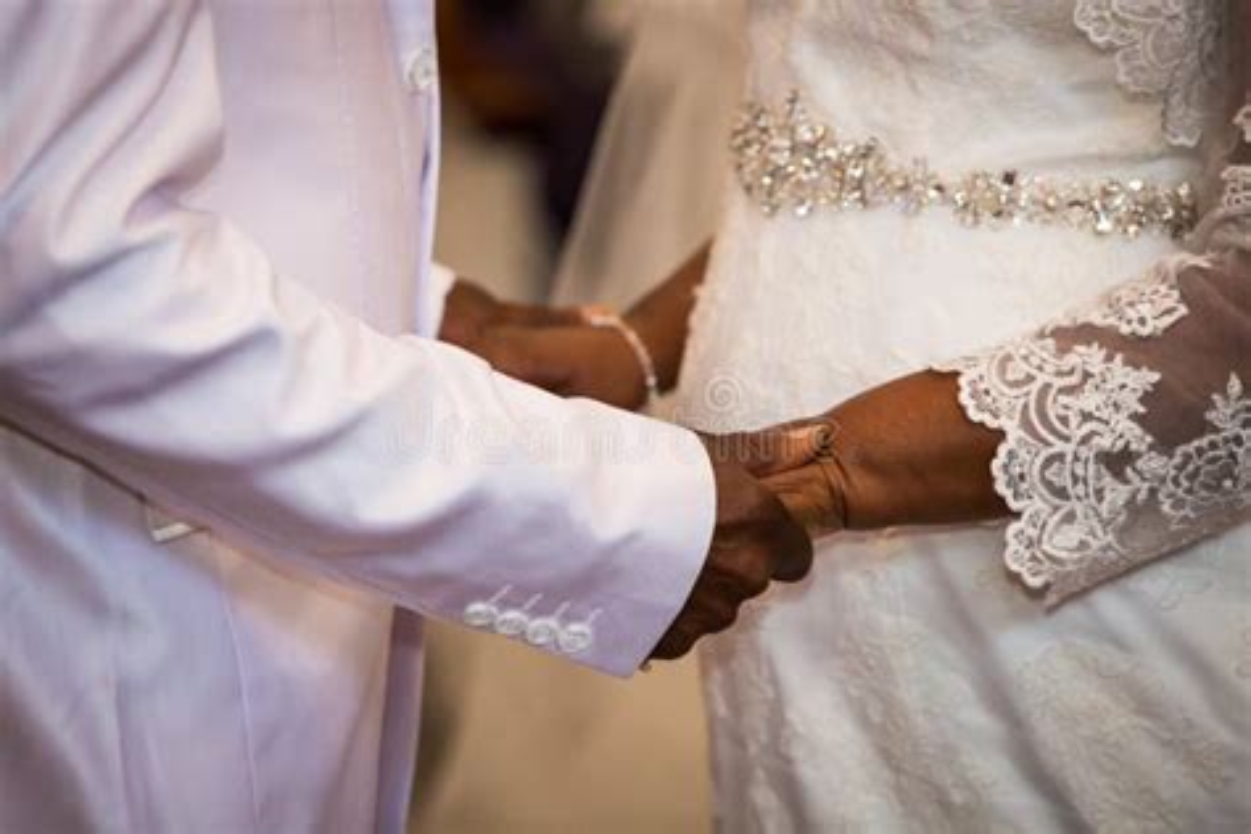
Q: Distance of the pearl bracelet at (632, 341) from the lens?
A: About 123.1 cm from the camera.
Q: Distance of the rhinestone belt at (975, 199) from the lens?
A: About 102.9 cm from the camera.
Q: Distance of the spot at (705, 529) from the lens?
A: About 96.8 cm from the camera.
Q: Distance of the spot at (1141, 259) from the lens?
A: About 101.2 cm from the camera.
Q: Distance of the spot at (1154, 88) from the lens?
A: About 99.3 cm from the camera.
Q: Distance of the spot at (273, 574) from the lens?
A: About 99.1 cm from the camera.
